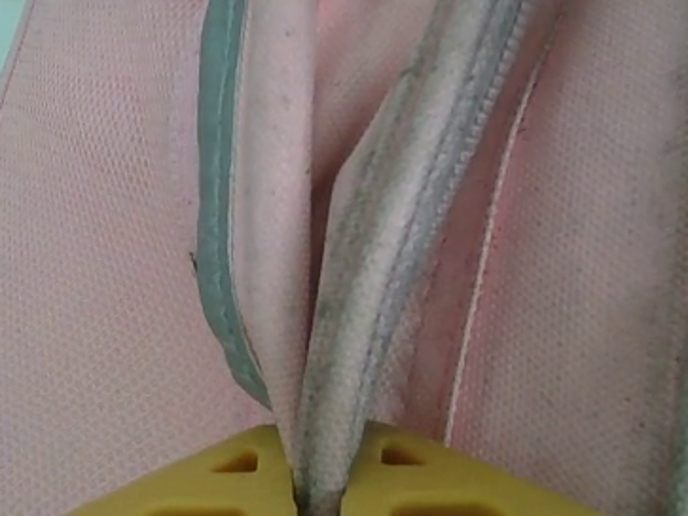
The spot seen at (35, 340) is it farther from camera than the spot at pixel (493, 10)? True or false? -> True
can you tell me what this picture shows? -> a close-up of yellow gripper fingers pinching a fold of worn pale pink fabric, with a grey-green trim strip and some darker grey smudges along the folds.
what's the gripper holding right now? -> a fold of pale pink fabric
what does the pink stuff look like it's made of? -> it looks like woven or mesh-like cloth.
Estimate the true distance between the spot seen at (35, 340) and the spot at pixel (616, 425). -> Somewhere around 117 millimetres.
